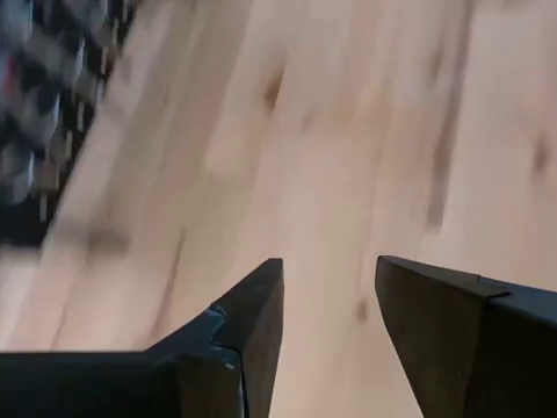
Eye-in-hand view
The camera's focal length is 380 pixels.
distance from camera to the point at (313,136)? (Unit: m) About 0.274 m from the camera.
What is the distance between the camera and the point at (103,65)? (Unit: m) That's 0.298 m.
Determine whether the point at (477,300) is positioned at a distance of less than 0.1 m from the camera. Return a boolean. True
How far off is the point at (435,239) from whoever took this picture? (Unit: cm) 22.8 cm.
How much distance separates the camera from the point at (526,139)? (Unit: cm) That's 22.7 cm.
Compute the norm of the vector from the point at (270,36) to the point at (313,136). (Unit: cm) I'd say 10.2 cm.
